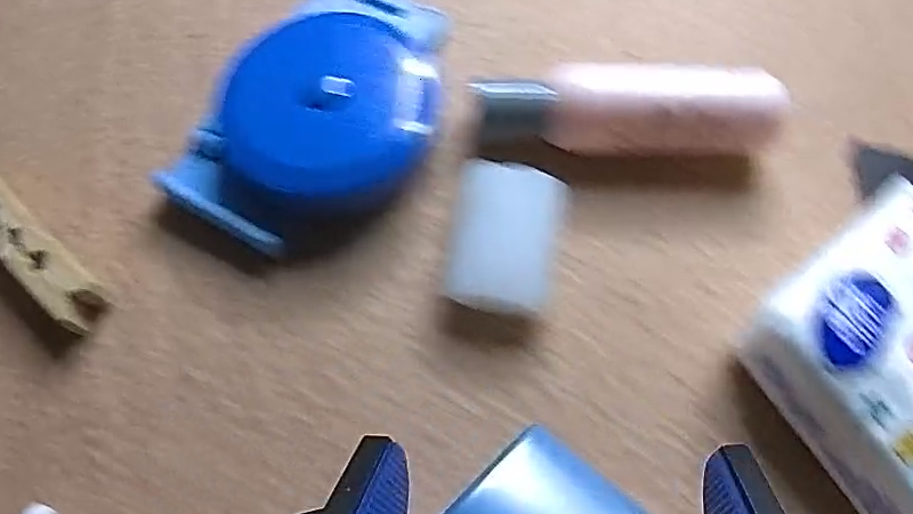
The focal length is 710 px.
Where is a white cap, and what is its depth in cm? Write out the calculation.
Pixel: (506, 233)
Edges: (488, 315), (519, 163)
Apparent size = sqrt((519 - 488)^2 + (315 - 163)^2) = 155 px
True size ≈ 3.3 cm
Distance from the camera = focal length * true size / apparent size = 710 * 3.3 / 155 = 15.1 cm
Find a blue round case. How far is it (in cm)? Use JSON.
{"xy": [312, 120], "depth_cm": 14.4}
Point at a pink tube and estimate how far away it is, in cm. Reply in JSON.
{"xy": [654, 107], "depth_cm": 15.8}
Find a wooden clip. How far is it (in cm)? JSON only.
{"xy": [33, 249], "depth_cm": 12.9}
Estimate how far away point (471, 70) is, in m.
0.176
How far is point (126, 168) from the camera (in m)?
0.152
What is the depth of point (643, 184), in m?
0.169
